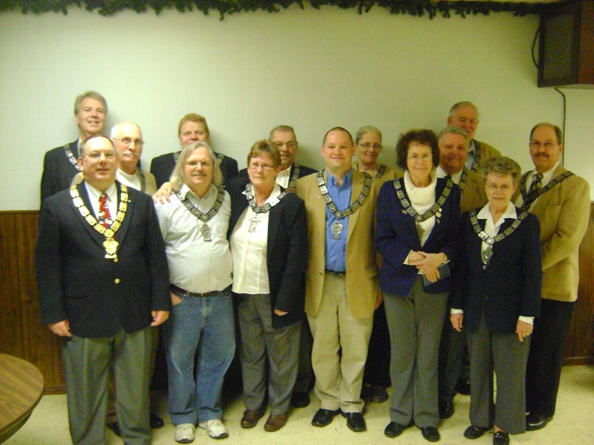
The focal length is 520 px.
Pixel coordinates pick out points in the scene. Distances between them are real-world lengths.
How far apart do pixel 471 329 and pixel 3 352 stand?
2.95m

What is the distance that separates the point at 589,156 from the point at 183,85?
304cm

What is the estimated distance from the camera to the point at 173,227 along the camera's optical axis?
2701 mm

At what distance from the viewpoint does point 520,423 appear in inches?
108

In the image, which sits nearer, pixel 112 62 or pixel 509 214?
pixel 509 214

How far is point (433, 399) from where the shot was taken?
2879mm

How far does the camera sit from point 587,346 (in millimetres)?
3916

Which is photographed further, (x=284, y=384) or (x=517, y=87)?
(x=517, y=87)

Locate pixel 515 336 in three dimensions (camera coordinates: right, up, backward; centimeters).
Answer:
(110, -57, -263)

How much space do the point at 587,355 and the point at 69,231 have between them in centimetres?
369

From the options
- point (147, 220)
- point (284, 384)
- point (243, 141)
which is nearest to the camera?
point (147, 220)

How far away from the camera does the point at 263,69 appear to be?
3.55 metres

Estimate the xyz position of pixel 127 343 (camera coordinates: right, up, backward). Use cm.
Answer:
(-84, -60, -258)

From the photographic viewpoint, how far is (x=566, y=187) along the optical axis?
9.52ft

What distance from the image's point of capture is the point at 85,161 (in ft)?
7.93

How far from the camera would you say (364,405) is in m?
3.27

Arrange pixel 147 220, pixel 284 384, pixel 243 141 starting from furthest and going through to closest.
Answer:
pixel 243 141 > pixel 284 384 > pixel 147 220

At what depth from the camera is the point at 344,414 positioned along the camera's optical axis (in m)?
3.10

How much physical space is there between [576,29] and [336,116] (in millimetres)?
1685

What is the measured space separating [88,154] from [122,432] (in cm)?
144

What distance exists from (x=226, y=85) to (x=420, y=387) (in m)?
2.26

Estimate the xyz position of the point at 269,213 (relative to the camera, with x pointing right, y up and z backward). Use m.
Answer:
(-0.15, 0.05, -2.79)
